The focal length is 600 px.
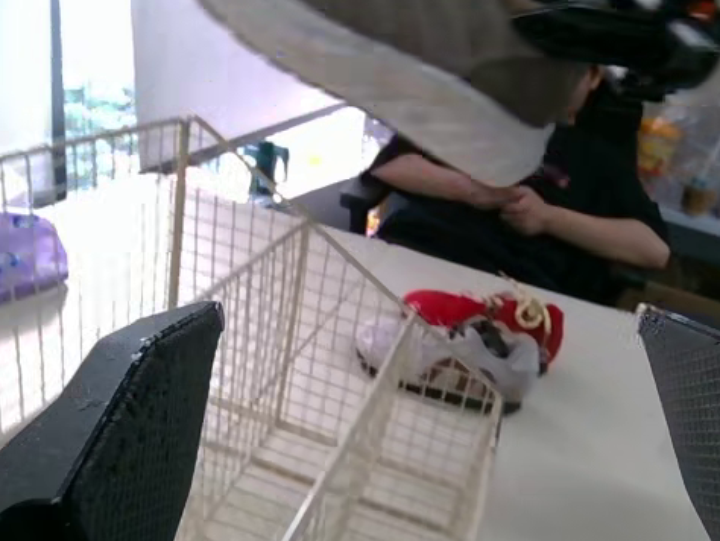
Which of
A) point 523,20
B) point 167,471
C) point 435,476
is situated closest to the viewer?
point 167,471

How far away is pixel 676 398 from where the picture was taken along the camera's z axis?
3.51 inches

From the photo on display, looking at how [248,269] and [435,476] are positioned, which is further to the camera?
[435,476]

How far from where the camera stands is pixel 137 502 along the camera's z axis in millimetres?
69

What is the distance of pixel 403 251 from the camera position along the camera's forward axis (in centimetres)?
80.2

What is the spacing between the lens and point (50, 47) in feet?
3.324

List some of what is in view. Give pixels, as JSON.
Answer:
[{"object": "seated person", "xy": [571, 202]}]

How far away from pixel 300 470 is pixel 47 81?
907 millimetres

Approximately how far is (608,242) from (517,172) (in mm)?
891

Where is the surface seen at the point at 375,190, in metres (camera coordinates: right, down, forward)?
(0.036, -0.175, 1.307)

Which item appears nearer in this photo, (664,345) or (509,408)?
(664,345)

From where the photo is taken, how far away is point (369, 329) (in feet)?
1.874

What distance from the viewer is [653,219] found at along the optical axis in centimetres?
119.7

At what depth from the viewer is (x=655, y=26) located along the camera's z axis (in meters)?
0.308

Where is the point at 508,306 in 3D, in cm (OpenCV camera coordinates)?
(14.8, 3.5, 59.4)

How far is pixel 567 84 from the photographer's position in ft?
1.031

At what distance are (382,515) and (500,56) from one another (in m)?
0.294

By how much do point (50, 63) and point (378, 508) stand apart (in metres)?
0.967
